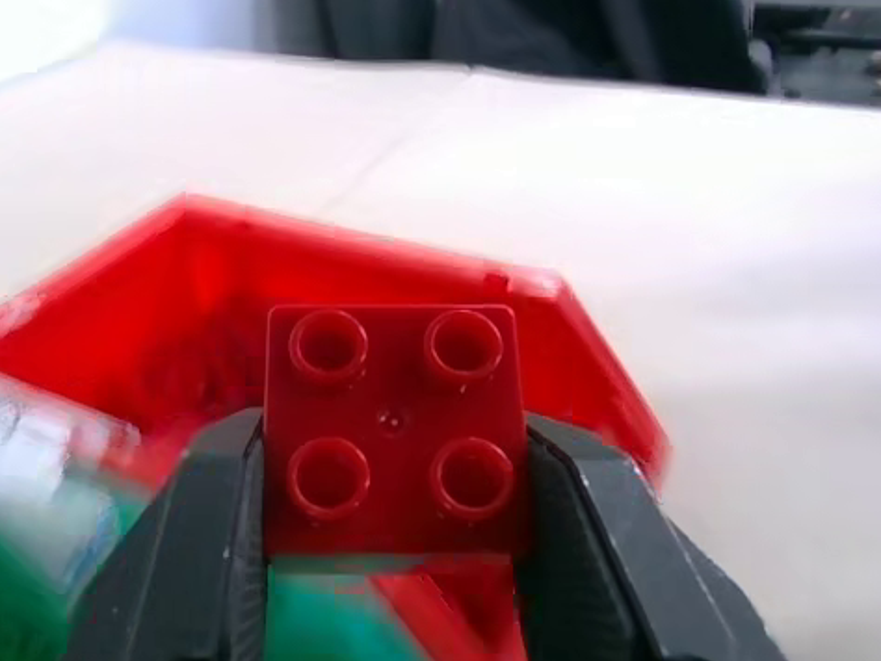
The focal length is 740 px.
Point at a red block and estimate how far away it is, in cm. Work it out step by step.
Location: (394, 418)
Edge pixels: (264, 431), (523, 431)
Apparent size = 523 − 264 = 259 px
Real size ≈ 3.2 cm
Distance = focal length × real size ÷ apparent size = 740 × 3.2 ÷ 259 = 9.1 cm
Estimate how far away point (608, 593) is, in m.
0.064
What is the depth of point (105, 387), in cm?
25.3
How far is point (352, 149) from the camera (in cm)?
53.5
